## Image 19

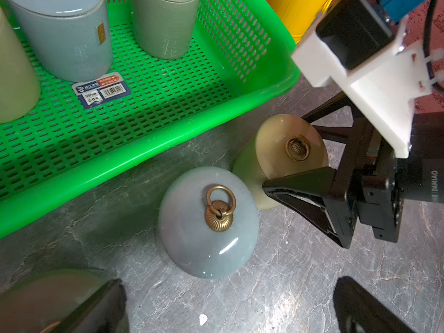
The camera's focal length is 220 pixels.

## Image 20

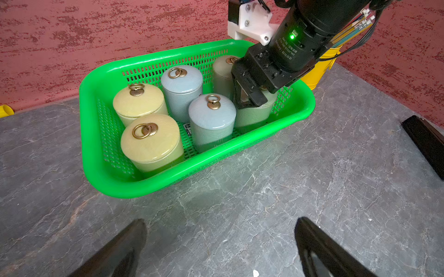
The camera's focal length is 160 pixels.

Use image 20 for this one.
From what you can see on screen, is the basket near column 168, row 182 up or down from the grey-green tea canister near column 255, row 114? down
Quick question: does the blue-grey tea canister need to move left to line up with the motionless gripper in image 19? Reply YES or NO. NO
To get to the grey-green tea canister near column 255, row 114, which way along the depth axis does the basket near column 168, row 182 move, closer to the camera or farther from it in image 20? farther
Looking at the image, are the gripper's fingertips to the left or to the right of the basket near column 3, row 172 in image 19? right
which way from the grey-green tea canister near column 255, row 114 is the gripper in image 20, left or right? left
